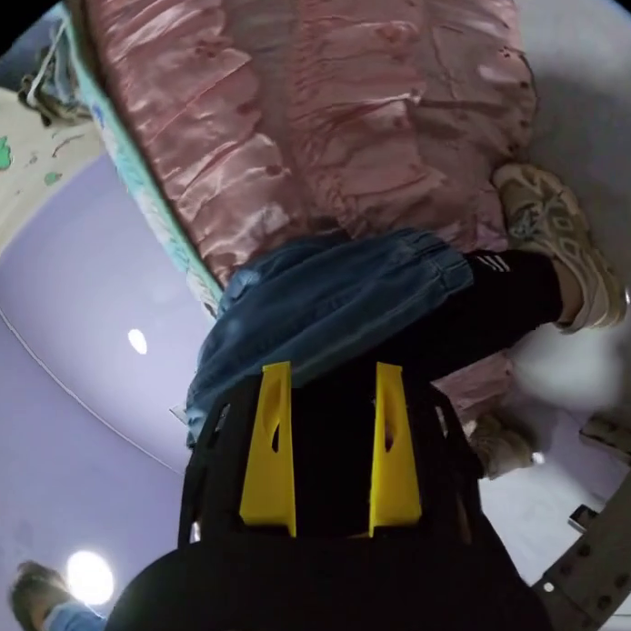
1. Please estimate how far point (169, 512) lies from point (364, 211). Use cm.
approx 348.9 cm
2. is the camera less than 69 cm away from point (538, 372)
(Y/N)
Y.
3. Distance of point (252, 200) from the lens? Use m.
Approximately 0.253 m.
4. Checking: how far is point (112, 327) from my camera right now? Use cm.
That's 178.8 cm.
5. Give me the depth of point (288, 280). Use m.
Around 0.228 m.
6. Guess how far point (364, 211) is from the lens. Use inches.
Roughly 11.3 in.
